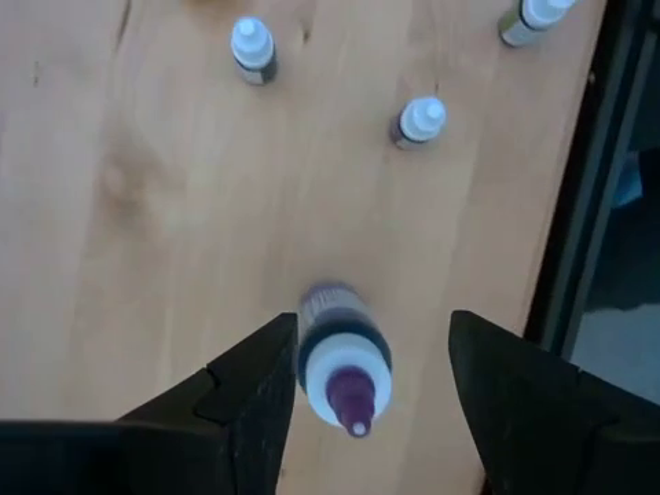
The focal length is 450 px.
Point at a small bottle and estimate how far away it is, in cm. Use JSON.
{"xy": [253, 48], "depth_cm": 19.3}
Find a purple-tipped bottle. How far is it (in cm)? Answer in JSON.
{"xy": [345, 363], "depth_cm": 13.8}
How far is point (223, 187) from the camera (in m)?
0.237
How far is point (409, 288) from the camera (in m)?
0.249
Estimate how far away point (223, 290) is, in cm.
24.3
